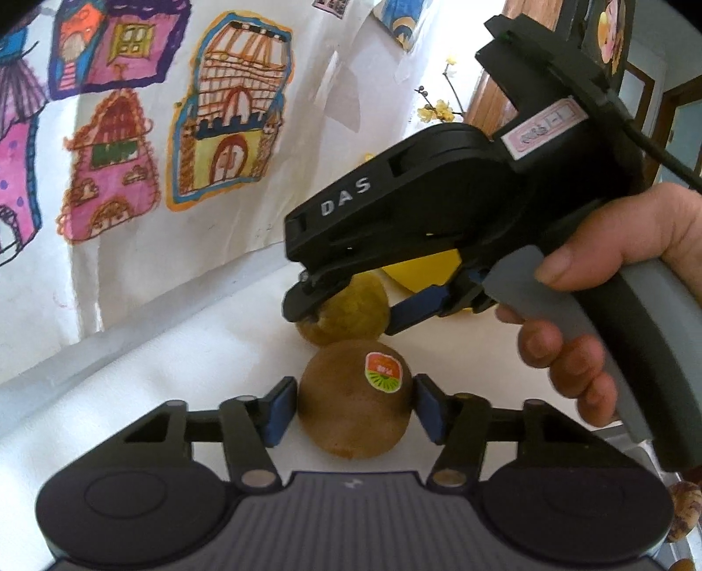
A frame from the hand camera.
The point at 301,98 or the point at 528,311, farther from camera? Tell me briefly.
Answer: The point at 301,98 is the farther one.
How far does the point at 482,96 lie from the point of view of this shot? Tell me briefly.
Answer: 34.4 centimeters from the camera.
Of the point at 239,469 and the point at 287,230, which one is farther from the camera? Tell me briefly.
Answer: The point at 287,230.
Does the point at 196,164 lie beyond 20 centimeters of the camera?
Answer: No
